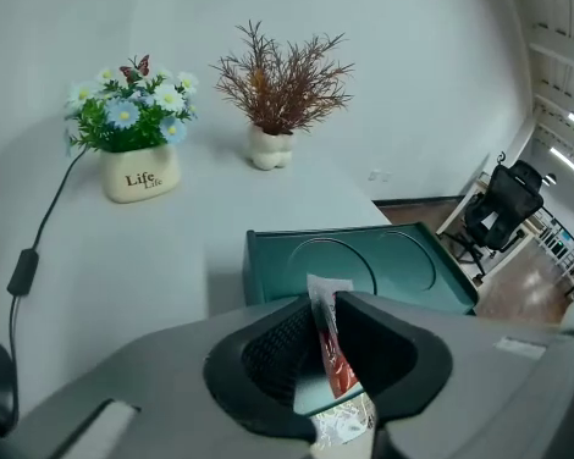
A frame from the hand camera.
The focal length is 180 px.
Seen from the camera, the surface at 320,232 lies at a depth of 0.182 meters.
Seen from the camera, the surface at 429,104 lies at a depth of 0.901 meters.
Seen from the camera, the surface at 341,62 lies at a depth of 0.650 meters.
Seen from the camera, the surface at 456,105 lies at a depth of 0.931 meters.
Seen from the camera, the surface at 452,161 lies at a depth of 1.491 meters.
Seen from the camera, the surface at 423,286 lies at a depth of 0.164 meters.
